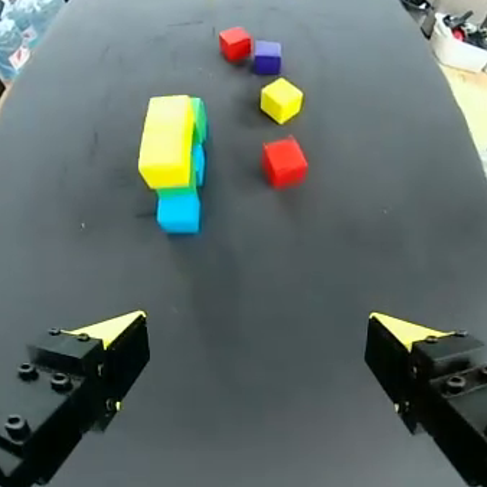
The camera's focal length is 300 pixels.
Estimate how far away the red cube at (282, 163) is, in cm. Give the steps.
Real size ≈ 3.7 cm
Endpoints: (264, 168), (305, 157)
Size in the image = sqrt((305 - 264)^2 + (168 - 157)^2) = 42 px
Distance = focal length * real size / size in the image = 300 * 3.7 / 42 = 26.4 cm
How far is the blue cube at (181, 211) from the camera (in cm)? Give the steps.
Real size ≈ 3.5 cm
Endpoints: (157, 211), (199, 211)
Size in the image = 199 - 157 = 42 px
Distance = focal length * real size / size in the image = 300 * 3.5 / 42 = 25.0 cm
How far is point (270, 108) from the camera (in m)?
0.302
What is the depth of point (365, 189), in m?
0.283
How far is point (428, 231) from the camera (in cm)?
26.7
